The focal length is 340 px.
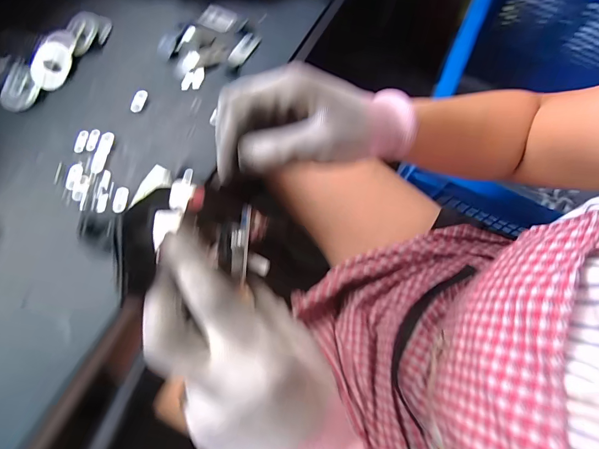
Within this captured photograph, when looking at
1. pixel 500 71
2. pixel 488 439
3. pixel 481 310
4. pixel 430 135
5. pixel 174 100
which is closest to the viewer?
pixel 488 439

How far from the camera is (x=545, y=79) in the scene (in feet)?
2.637

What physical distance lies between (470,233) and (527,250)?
7.00 inches

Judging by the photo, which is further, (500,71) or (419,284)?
(500,71)

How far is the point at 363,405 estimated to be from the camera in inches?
14.15

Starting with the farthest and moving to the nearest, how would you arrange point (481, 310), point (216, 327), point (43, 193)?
point (43, 193)
point (481, 310)
point (216, 327)

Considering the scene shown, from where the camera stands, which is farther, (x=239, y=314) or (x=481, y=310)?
(x=481, y=310)

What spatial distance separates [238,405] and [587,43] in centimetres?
97.4

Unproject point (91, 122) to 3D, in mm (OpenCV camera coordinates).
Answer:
(-226, -111, 372)

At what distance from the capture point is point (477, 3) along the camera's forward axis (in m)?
0.579

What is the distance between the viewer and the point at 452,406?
246mm

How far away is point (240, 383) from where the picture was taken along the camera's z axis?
6.00 inches

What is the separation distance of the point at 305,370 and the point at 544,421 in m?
0.128

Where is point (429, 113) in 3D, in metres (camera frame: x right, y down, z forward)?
(0.108, -0.093, 0.286)

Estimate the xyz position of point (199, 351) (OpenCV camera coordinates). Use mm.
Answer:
(-45, 57, 152)

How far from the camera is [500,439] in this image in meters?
0.200

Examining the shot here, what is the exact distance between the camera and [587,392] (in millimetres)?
170

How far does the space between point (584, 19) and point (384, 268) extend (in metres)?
0.733

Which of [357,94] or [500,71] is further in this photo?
[500,71]

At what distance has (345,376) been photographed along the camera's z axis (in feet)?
1.226

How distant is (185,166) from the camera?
1.185 ft

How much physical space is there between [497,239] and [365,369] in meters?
0.225

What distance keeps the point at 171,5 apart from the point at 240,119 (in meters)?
0.346
